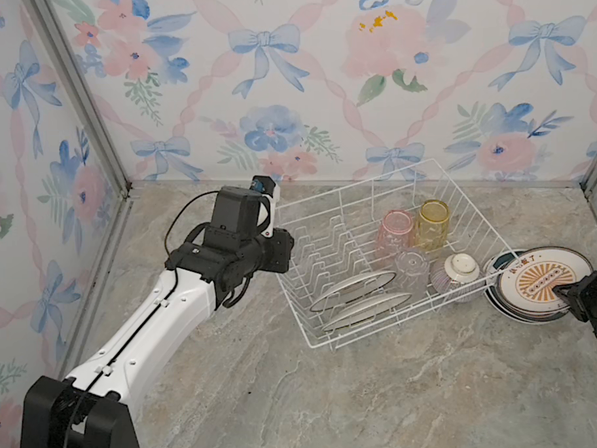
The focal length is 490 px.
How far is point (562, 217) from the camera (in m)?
1.166
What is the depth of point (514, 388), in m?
0.903
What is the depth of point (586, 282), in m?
0.854
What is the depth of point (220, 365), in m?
0.930
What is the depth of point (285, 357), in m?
0.941
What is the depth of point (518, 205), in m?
1.188
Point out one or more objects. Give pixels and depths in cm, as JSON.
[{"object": "clear glass cup", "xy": [407, 274], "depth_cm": 93.2}, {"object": "pink glass cup", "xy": [397, 233], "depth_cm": 98.8}]
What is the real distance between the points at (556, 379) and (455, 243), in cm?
33.9
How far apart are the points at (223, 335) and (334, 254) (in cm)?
29.0
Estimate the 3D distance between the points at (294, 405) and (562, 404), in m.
0.486
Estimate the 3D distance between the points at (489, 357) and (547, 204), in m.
0.455
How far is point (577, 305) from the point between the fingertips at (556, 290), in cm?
9.4
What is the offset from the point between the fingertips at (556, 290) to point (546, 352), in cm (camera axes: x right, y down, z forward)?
-2.1, 12.0, -0.1
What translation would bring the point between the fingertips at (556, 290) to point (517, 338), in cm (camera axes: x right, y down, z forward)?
-6.9, 9.8, 1.8
